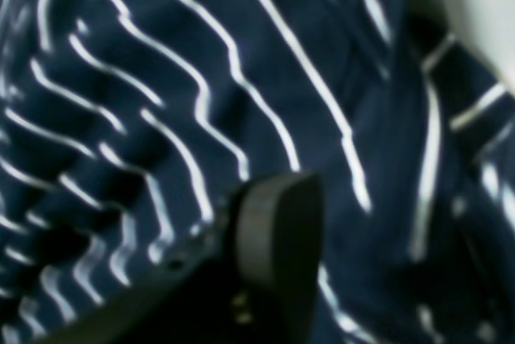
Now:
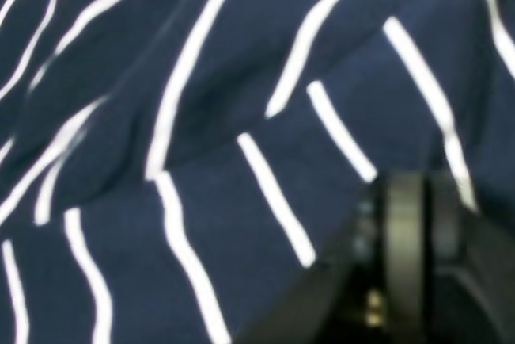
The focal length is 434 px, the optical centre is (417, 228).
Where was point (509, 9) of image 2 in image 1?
out of view
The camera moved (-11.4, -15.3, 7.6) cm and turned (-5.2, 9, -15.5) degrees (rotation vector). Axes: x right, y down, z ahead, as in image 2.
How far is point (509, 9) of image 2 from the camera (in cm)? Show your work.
Same point in image 1: out of view, so can't triangulate
Depth: about 12.1 cm
